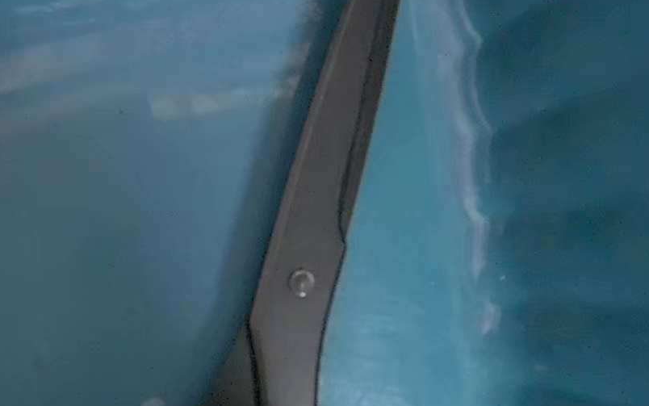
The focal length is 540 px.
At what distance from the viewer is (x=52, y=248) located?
9.5 centimetres

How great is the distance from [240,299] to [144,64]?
4.6cm

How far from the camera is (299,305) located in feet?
0.354

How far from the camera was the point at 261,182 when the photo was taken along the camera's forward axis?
10.9 centimetres

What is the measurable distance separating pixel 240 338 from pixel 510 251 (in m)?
0.057

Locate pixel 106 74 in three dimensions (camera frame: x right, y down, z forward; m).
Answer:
(-0.041, -0.023, 0.099)

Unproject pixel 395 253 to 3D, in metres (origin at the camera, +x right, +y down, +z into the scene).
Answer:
(0.013, 0.010, 0.121)

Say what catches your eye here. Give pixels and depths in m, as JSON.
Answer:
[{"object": "scissors", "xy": [291, 326], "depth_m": 0.107}]

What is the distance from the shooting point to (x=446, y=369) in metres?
0.124

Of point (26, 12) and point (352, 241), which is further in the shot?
point (352, 241)

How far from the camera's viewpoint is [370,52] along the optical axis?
0.370 ft

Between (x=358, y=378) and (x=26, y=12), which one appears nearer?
(x=26, y=12)

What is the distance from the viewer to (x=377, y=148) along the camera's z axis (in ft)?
0.393

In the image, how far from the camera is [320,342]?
0.362 feet

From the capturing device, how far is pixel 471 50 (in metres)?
0.123

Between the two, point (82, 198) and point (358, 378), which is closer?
point (82, 198)

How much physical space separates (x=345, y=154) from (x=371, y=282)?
2.6 cm

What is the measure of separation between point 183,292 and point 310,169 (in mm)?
33
